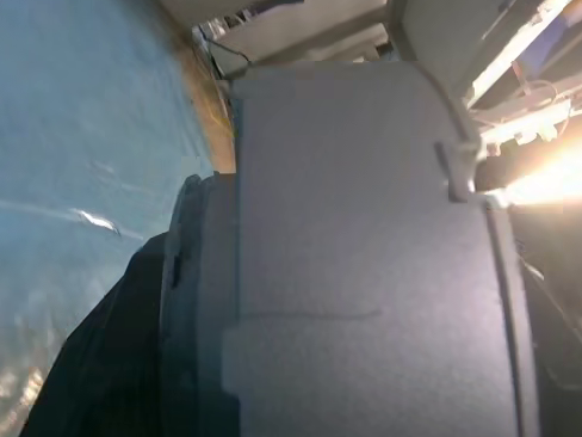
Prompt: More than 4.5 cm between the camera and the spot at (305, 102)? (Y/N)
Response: Y

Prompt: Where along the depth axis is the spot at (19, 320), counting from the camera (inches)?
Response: About 6.8 in

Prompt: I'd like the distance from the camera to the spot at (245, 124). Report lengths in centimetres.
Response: About 6.6 cm

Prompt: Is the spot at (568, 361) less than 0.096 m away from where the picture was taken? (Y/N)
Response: Y

